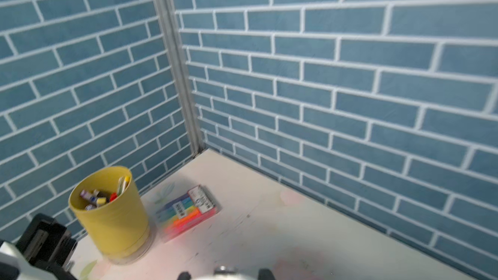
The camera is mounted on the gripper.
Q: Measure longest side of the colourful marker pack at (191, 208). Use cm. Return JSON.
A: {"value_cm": 13.7}
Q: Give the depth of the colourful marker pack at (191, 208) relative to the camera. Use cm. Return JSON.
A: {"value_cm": 61.9}
